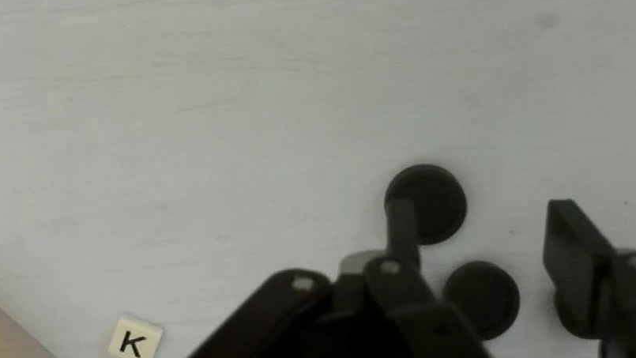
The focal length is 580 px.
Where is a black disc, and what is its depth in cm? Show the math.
Location: (423, 184)
Opposite edges: (401, 171), (457, 230)
Size in pixels = sqrt((457 - 401)^2 + (230 - 171)^2) = 81 px
Actual size: about 3.1 cm
Distance from the camera = focal length * actual size / size in pixels = 580 * 3.1 / 81 = 22.2 cm
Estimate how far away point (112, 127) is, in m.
0.22
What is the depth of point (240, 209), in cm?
22.9
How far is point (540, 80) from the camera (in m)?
0.21
